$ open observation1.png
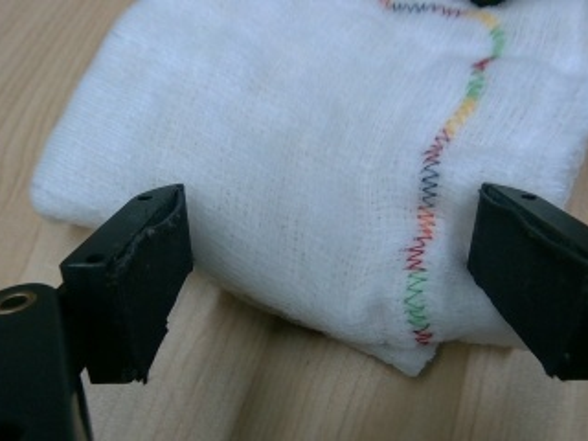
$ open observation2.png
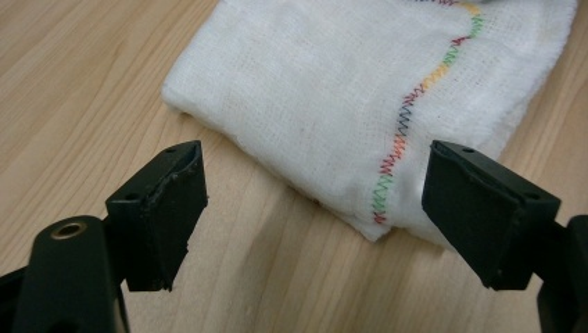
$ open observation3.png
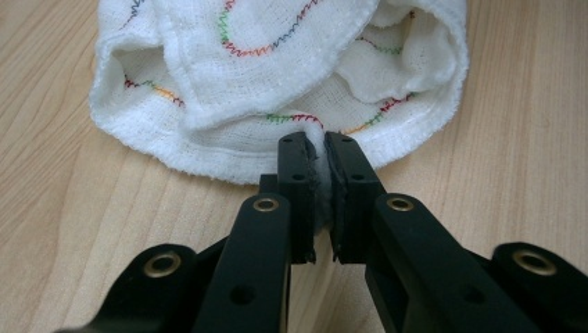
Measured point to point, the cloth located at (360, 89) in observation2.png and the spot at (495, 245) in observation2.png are 7 cm apart.
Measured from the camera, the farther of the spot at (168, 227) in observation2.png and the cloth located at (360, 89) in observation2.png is the cloth located at (360, 89) in observation2.png.
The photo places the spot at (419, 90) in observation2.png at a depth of 11 cm.
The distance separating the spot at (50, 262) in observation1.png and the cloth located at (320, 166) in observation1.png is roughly 9 cm.
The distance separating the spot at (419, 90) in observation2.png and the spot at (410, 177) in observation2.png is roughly 3 cm.
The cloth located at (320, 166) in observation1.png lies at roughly 9 cm from the camera.
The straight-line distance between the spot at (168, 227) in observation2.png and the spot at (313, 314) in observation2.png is 7 cm.
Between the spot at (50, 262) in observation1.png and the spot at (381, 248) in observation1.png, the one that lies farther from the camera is the spot at (50, 262) in observation1.png.
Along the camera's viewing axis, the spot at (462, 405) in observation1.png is 10 cm out.
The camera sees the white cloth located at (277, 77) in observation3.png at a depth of 10 cm.
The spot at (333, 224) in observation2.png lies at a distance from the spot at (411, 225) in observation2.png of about 3 cm.
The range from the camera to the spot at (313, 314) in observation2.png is 11 cm.
